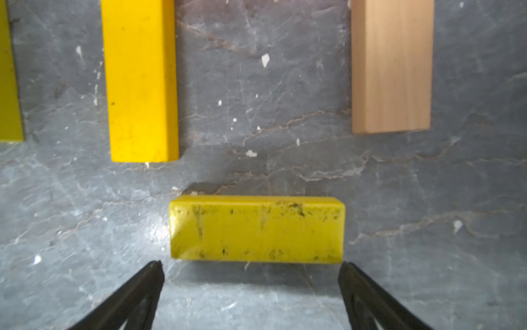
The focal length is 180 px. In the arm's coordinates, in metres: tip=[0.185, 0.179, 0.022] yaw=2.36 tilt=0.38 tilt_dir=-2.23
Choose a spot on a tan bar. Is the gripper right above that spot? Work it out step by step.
Tan bar: at (390, 66)
Going straight down, the gripper lands at: (256, 253)
Error right in the image: about 0.062 m
Error up in the image: about 0.094 m
Image right, in the arm's axes = (cos(yaw), sin(yaw)) = (cos(2.36), sin(2.36)) = (-0.710, 0.704)
Image up, in the arm's axes = (-sin(yaw), cos(yaw)) = (-0.704, -0.710)
Move = error right * image right + error up * image up = 0.062 * (-0.710, 0.704) + 0.094 * (-0.704, -0.710) = (-0.110, -0.023) m
Target = tip + move = (0.185, 0.179) + (-0.110, -0.023) = (0.075, 0.156) m
Length of the move = sqrt((-0.110)^2 + (-0.023)^2) = 0.112 m
Lined up (within 0.02 m)? 0.112 >= 0.02, so no
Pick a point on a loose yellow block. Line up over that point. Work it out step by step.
Loose yellow block: at (256, 229)
Going straight down, the gripper lands at: (256, 253)
Error right in the image: about 0.000 m
Error up in the image: about 0.021 m
Image right, in the arm's axes = (cos(yaw), sin(yaw)) = (cos(2.36), sin(2.36)) = (-0.710, 0.704)
Image up, in the arm's axes = (-sin(yaw), cos(yaw)) = (-0.704, -0.710)
Move = error right * image right + error up * image up = 0.000 * (-0.710, 0.704) + 0.021 * (-0.704, -0.710) = (-0.015, -0.015) m
Target = tip + move = (0.185, 0.179) + (-0.015, -0.015) = (0.170, 0.164) m
Length of the move = sqrt((-0.015)^2 + (-0.015)^2) = 0.021 m
Lined up to begin with (within 0.02 m)? 0.021 >= 0.02, so no
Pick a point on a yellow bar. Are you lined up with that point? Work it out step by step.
Yellow bar: at (141, 80)
Going straight down, the gripper lands at: (256, 253)
Error right in the image: about -0.056 m
Error up in the image: about 0.089 m
Image right, in the arm's axes = (cos(yaw), sin(yaw)) = (cos(2.36), sin(2.36)) = (-0.710, 0.704)
Image up, in the arm's axes = (-sin(yaw), cos(yaw)) = (-0.704, -0.710)
Move = error right * image right + error up * image up = -0.056 * (-0.710, 0.704) + 0.089 * (-0.704, -0.710) = (-0.023, -0.103) m
Target = tip + move = (0.185, 0.179) + (-0.023, -0.103) = (0.162, 0.076) m
Length of the move = sqrt((-0.023)^2 + (-0.103)^2) = 0.106 m
Lined up (within 0.02 m)? 0.106 >= 0.02, so no
